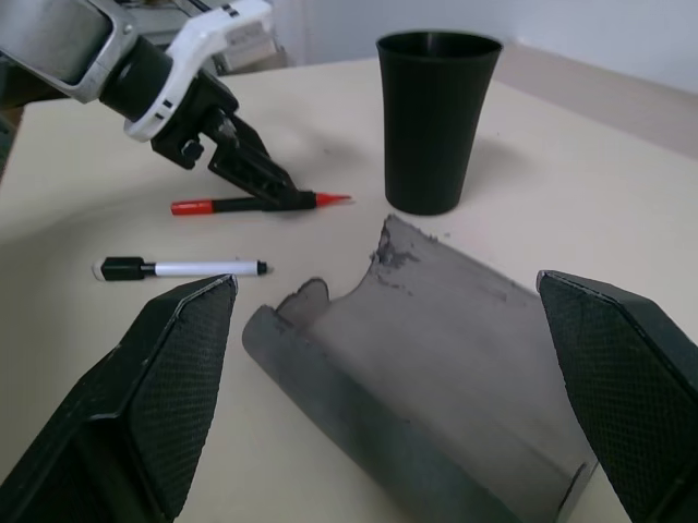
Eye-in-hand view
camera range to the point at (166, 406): 0.065 metres
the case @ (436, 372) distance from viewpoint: 0.217 metres
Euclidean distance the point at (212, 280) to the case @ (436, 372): 0.157 metres
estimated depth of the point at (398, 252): 0.290 metres
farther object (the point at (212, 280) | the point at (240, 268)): the point at (240, 268)
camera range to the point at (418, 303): 0.253 metres
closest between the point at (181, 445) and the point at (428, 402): the point at (181, 445)
